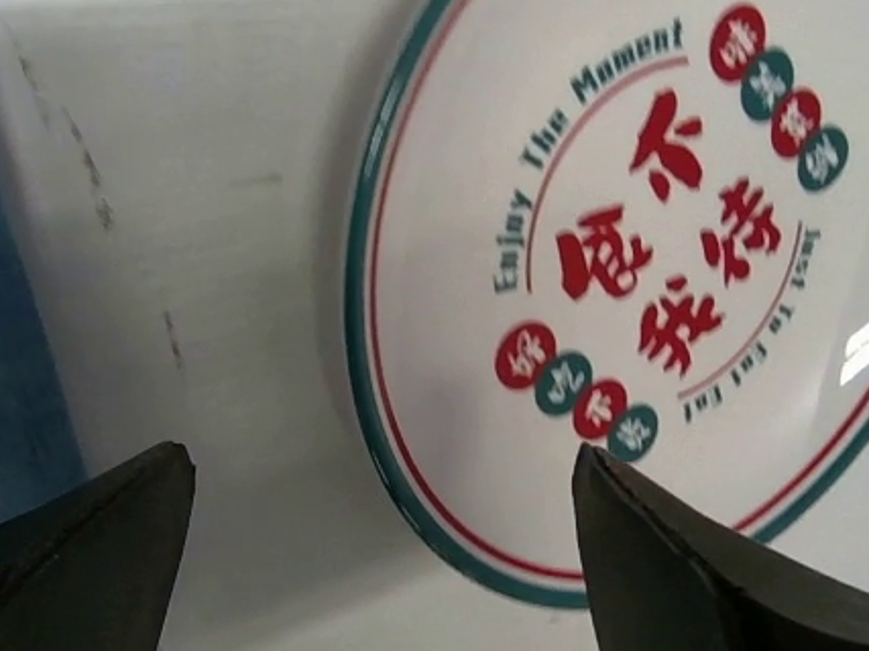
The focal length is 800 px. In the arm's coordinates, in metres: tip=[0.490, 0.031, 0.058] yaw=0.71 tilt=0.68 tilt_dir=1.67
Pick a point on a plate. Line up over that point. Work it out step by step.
Plate: pixel (664, 192)
Going straight down, the gripper lands at: (310, 390)
Error right in the picture ≈ 0.098 m
Error up in the picture ≈ 0.041 m
Picture right, in the arm's axes = (cos(yaw), sin(yaw)) = (cos(0.71), sin(0.71)) = (0.758, 0.652)
Picture up, in the arm's axes = (-sin(yaw), cos(yaw)) = (-0.652, 0.758)
Move = error right × picture right + error up × picture up = 0.098 × (0.758, 0.652) + 0.041 × (-0.652, 0.758) = (0.048, 0.095) m
Goal = tip + move = (0.490, 0.031) + (0.048, 0.095) = (0.538, 0.126) m
Distance to move = √(0.048² + 0.095²) = 0.106 m
Lined up before the move (within 0.02 m)? 0.106 ≥ 0.02, so no
